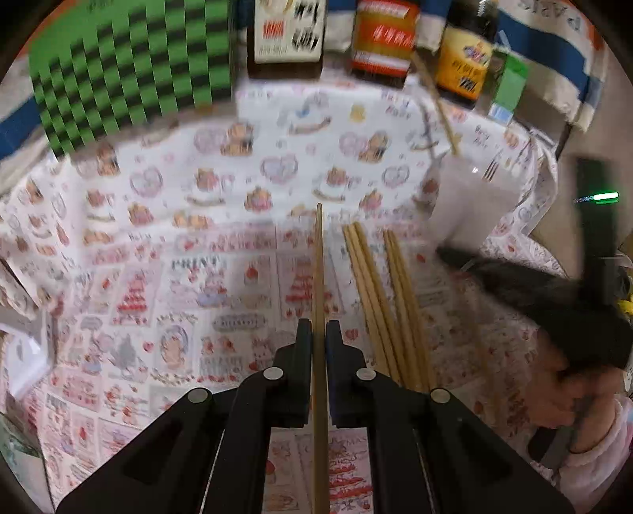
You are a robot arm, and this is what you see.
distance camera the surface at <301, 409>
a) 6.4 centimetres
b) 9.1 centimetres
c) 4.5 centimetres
a

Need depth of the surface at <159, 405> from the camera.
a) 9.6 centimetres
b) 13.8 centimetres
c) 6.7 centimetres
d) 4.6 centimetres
b

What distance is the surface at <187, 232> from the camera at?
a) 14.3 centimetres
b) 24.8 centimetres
b

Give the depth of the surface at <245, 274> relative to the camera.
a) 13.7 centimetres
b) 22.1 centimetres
b

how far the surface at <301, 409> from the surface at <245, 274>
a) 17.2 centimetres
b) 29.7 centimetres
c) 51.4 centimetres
a

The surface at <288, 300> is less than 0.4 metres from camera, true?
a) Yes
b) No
a

